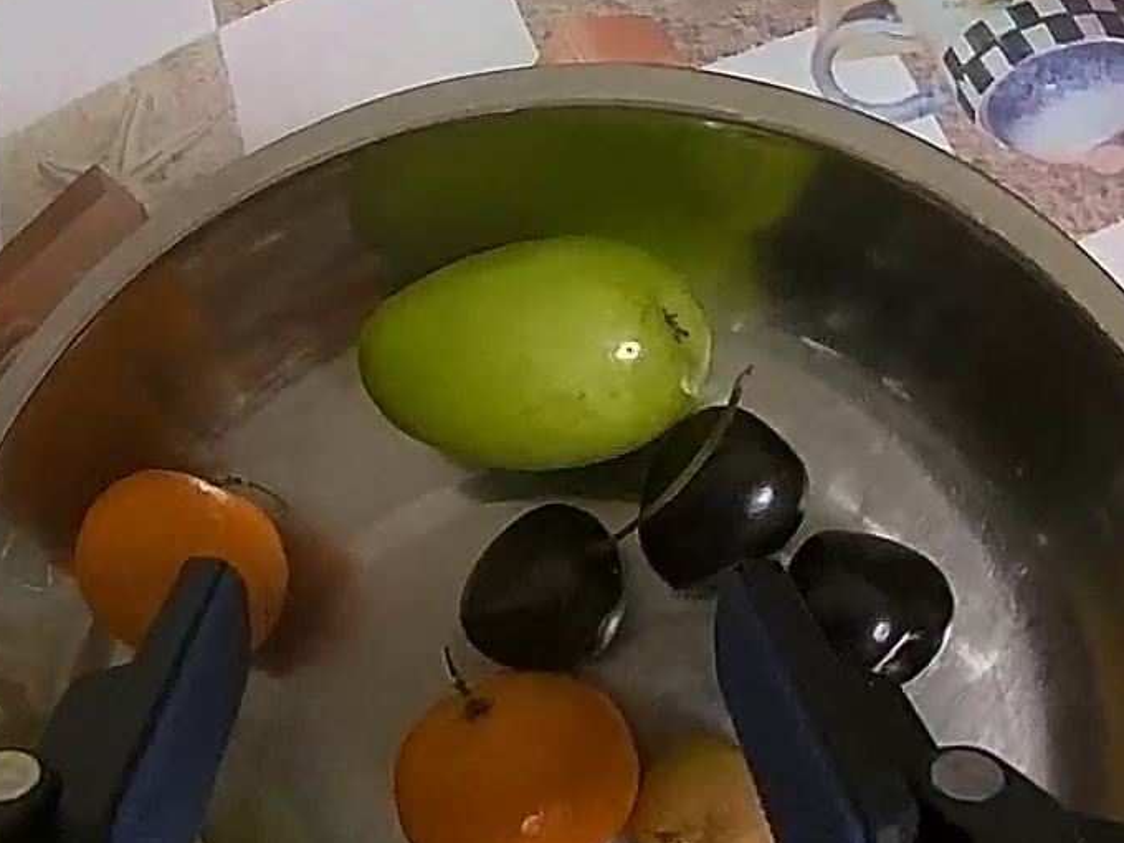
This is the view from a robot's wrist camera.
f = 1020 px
(1) What distance separates the green mango at pixel column 557, row 352 from the small orange at pixel column 162, row 516? Round it.
Solution: About 7 cm, straight-line.
(2) Please estimate the real-world length of the green mango at pixel column 557, row 352, taking its longest visible dimension. Round it.
Solution: It measures roughly 6 cm.
(3) I'd like to know the width of the green mango at pixel column 557, row 352. Round it.
Solution: I'd estimate 4 cm.
